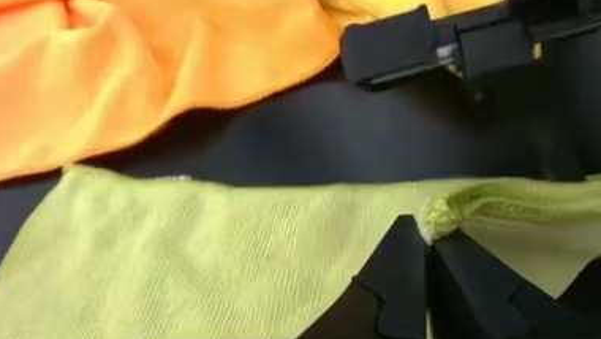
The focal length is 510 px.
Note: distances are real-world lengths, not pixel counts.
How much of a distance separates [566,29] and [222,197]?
0.17 meters

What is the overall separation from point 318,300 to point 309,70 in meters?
0.15

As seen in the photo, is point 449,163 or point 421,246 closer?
point 421,246

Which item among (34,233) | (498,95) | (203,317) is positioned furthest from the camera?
(34,233)

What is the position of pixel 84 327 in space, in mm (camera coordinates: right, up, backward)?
(-91, -67, -237)

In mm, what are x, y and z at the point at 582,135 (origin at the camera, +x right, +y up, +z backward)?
(129, 15, -217)

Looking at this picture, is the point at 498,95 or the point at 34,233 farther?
the point at 34,233

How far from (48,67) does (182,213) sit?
16.4cm

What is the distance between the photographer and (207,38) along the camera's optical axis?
34.6cm

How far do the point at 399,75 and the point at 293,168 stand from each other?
0.338 ft

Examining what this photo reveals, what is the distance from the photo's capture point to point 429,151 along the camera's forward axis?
241mm

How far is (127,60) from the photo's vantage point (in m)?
0.33

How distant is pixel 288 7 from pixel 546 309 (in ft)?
0.96

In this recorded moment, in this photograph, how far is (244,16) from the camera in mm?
346

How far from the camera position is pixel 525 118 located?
0.772 ft

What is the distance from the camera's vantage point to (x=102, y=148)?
1.008ft

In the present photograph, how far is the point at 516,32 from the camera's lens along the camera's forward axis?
15.7cm

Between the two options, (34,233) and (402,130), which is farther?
(34,233)

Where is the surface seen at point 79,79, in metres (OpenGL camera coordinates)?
(-0.136, 0.056, -0.341)

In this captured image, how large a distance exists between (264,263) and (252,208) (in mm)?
33

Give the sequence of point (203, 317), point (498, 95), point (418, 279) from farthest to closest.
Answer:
point (498, 95) > point (203, 317) > point (418, 279)

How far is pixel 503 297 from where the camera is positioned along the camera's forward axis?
0.07m

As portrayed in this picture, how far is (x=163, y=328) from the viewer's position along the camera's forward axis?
0.735ft
